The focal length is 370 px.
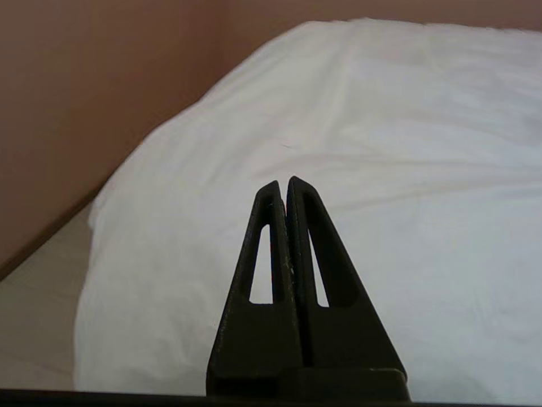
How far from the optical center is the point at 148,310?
14.98 inches

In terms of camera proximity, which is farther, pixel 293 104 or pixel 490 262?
pixel 293 104

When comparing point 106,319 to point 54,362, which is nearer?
point 106,319

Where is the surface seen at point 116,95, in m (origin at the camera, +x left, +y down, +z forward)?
(0.620, -0.431, 1.447)

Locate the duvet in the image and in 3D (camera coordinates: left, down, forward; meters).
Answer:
(397, 169), at (-0.143, -0.039, 0.427)

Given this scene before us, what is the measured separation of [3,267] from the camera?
1110 mm

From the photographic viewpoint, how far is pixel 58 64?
1140 millimetres

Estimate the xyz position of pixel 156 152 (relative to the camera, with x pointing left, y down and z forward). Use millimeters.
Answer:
(158, -70, 499)

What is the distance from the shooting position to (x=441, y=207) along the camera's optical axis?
1.211 ft

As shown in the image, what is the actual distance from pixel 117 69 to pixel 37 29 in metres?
0.381

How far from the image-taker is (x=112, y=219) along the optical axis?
18.10 inches

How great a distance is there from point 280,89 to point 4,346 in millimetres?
983

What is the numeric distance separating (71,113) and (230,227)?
3.748 ft

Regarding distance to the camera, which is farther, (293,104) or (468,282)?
(293,104)

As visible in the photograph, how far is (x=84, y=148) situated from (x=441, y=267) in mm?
1348

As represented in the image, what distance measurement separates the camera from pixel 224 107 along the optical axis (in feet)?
1.854

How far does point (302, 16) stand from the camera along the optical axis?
2161 mm

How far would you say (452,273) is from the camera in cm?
31.9
